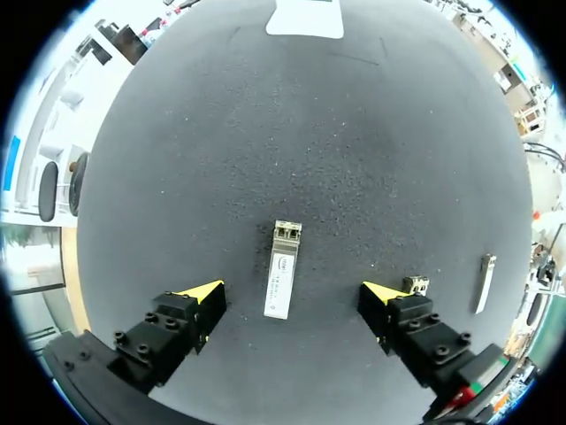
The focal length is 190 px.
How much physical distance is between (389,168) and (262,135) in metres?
0.085

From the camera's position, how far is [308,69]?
4.50 inches

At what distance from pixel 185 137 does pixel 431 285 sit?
0.210 m

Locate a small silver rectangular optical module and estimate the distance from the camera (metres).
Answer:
(281, 284), 0.099 metres

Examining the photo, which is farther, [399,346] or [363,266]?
[363,266]

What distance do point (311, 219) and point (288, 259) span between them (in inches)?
1.04

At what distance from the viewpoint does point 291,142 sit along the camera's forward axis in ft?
0.360

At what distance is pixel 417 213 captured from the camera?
10.3cm

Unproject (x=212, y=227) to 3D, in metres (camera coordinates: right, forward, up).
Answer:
(-0.049, 0.108, -0.006)

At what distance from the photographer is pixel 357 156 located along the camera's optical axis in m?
0.108

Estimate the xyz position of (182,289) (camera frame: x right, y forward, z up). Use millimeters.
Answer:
(-75, 105, -50)

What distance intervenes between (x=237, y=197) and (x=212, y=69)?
130 mm

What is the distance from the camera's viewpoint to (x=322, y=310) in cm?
10.1

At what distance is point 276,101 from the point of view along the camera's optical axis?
0.113 metres

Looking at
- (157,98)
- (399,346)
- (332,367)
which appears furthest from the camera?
(157,98)

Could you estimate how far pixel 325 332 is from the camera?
0.327 ft

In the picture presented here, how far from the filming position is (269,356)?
99 mm

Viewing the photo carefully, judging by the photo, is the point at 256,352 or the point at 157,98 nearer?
the point at 256,352
